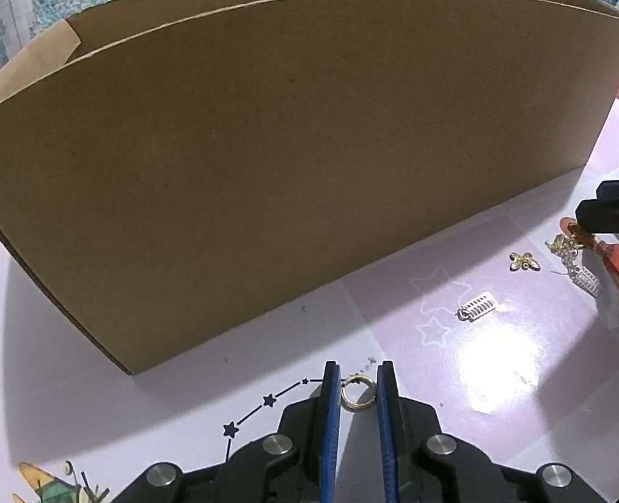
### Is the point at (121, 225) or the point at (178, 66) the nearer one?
point at (178, 66)

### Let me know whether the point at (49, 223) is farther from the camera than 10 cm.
no

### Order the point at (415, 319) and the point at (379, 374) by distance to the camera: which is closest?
point at (379, 374)

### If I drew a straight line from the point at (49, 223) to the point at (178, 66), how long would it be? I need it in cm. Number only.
4.8

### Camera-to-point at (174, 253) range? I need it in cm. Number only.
10.5

